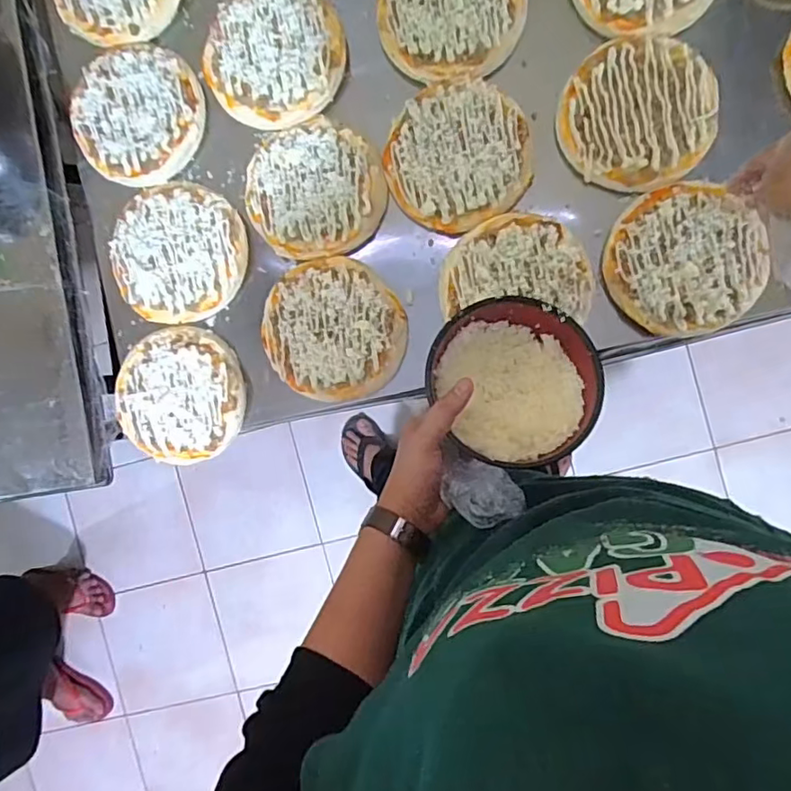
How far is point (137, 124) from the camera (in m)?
0.63
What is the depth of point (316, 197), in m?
0.60
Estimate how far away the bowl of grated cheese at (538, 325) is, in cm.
50.1
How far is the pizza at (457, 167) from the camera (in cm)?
59.2
